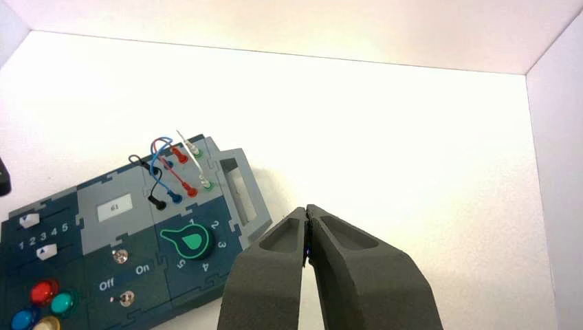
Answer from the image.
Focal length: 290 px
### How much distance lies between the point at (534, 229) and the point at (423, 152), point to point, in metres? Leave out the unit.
0.187

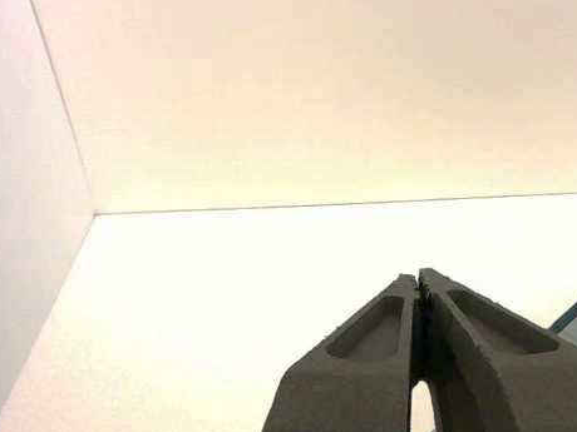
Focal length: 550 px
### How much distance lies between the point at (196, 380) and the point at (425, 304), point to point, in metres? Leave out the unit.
0.499

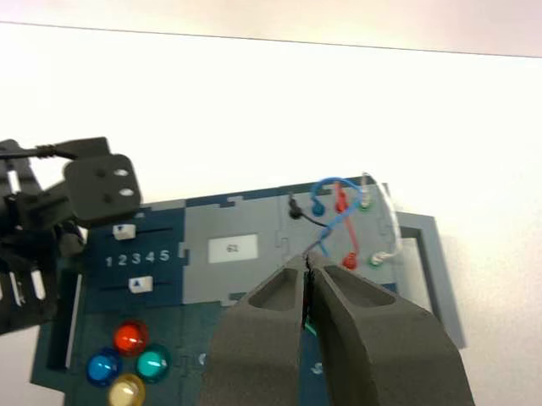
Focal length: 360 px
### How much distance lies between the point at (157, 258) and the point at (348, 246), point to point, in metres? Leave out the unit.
0.185

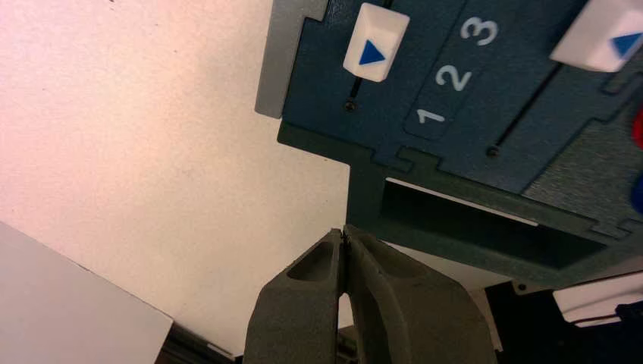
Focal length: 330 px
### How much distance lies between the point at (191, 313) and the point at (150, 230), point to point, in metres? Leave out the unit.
0.153

